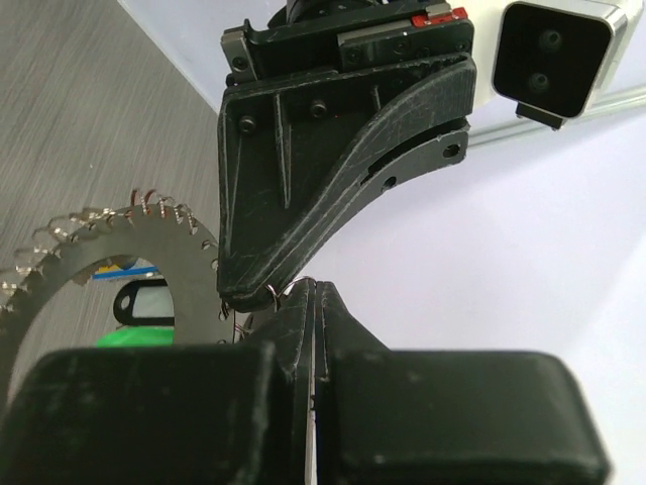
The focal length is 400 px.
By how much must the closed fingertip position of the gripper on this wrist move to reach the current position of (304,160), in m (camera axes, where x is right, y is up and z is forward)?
(-0.005, 0.049, 0.003)

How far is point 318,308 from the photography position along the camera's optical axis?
0.11 metres

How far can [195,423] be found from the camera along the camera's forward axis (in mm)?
31

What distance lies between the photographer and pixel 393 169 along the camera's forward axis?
16.6cm

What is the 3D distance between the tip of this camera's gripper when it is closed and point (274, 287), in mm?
19

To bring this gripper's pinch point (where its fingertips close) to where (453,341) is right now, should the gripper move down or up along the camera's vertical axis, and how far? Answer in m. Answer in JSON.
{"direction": "down", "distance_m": 0.161}

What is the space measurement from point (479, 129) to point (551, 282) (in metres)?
0.36

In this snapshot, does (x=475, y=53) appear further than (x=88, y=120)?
No

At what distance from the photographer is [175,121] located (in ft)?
2.09

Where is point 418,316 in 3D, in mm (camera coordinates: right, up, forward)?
(181, -144, 760)

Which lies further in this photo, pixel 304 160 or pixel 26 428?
pixel 304 160

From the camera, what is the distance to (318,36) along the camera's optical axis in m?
0.15

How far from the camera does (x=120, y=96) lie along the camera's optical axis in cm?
54.3

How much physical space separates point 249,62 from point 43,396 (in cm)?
15.0

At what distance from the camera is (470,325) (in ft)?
2.34

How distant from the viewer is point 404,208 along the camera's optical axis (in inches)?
34.78

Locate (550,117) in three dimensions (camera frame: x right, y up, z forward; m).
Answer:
(0.099, 0.054, 0.171)

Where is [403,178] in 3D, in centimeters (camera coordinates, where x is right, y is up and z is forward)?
(3.5, 2.8, 17.4)

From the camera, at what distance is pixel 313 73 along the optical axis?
15.6 centimetres

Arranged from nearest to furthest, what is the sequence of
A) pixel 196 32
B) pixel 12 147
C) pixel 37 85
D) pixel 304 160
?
pixel 304 160
pixel 12 147
pixel 37 85
pixel 196 32

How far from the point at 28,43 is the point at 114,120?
0.382ft

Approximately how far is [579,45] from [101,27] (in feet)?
1.97

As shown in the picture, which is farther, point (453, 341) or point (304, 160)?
point (453, 341)

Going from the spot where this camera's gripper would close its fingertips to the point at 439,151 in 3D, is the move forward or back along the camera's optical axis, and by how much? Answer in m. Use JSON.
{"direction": "forward", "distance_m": 0.023}

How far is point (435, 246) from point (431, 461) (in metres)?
0.81

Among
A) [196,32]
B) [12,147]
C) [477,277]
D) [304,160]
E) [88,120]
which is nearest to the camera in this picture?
[304,160]

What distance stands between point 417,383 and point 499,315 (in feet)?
2.43
